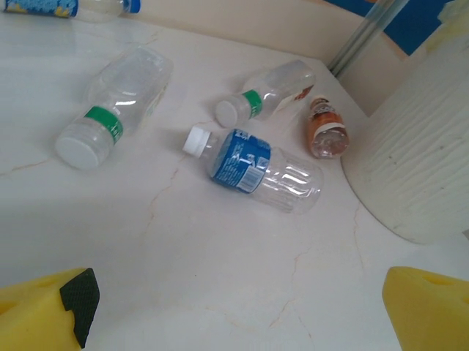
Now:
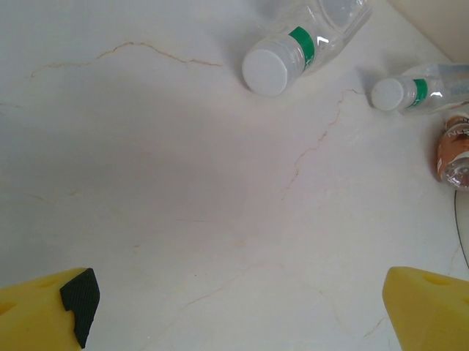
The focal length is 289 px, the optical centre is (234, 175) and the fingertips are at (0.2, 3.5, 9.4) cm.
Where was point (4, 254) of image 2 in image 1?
out of view
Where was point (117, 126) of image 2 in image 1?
out of view
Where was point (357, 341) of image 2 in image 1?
[263, 333]
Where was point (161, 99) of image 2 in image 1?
out of view
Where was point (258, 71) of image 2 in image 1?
[71, 155]
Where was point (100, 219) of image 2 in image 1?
out of view
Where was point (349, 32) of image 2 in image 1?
[145, 92]
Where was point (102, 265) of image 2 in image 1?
out of view
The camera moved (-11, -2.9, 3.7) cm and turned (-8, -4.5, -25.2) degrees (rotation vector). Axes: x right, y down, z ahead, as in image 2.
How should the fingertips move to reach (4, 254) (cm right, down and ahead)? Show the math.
Same point in image 1: out of view, so can't triangulate
Depth by eye ≈ 12.3 cm
Right of the camera ≈ -10.0 cm
Down from the camera ≈ 3.4 cm
Offset = (right, down, depth) - fingertips = (-10.0, 3.4, 12.3) - (0.2, 3.5, 9.4) = (-10.2, -0.1, 2.9) cm
Would the fingertips close on that exact spot? no
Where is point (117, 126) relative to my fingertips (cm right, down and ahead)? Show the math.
Same point in image 1: out of view, so can't triangulate
Depth by eye ≈ 16.6 cm
Right of the camera = (x - centre x) × depth / focal length = (117 - 234) × 16.6 / 289 = -6.7 cm
Down from the camera = (y - centre y) × depth / focal length = (126 - 175) × 16.6 / 289 = -2.8 cm
Offset = (right, down, depth) - fingertips = (-6.7, -2.8, 16.6) - (0.2, 3.5, 9.4) = (-6.9, -6.3, 7.2) cm
Would the fingertips close on that exact spot? no
